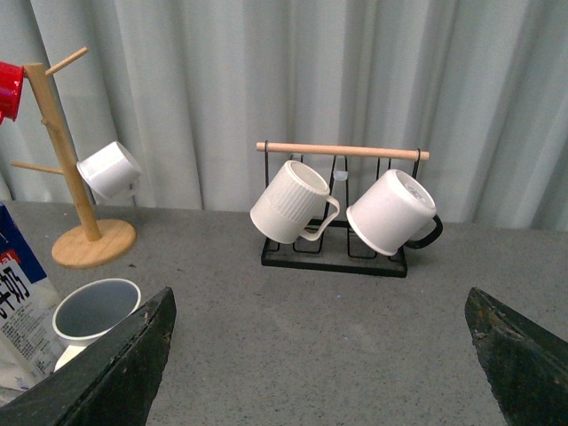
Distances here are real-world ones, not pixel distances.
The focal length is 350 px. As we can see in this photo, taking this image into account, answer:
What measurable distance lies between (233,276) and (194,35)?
1.263ft

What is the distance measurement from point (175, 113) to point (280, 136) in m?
0.186

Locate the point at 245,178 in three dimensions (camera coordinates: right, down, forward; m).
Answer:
(-0.075, -0.073, 0.672)

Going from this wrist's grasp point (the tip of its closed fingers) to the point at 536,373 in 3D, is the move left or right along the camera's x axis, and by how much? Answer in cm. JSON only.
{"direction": "right", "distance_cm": 4.6}

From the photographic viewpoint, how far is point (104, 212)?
27.58 inches

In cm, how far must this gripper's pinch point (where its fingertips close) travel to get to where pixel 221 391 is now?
32.8

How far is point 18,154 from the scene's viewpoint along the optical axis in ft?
2.264

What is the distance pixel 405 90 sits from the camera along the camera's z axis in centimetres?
57.5

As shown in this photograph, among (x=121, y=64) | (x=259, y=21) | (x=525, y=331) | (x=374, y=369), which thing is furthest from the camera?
(x=121, y=64)

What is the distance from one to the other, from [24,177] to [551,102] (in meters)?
0.984

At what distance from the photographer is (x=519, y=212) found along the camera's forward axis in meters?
0.658

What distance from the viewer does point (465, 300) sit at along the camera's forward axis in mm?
493

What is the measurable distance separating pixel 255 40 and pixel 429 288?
0.455 meters

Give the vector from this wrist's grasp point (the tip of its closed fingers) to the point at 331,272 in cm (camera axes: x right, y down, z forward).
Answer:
(6.4, 6.2, 44.4)

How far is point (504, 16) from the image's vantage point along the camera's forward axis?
1.666ft

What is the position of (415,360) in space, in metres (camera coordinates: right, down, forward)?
(0.152, 0.167, 0.408)

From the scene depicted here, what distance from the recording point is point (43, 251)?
591mm

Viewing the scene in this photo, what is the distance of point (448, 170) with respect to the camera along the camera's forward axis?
65.4 centimetres

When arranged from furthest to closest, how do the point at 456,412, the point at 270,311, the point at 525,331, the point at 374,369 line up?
the point at 270,311, the point at 374,369, the point at 456,412, the point at 525,331

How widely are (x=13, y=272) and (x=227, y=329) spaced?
0.236 metres

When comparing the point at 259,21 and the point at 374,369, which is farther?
the point at 259,21

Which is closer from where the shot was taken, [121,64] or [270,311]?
[270,311]

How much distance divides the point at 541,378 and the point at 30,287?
0.399m

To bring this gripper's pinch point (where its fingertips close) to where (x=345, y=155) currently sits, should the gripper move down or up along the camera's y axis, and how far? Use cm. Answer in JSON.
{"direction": "up", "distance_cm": 11.4}

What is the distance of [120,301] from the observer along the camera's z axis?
0.390 meters

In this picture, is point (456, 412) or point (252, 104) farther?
point (252, 104)

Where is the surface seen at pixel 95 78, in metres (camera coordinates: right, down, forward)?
(-0.317, -0.233, 0.587)
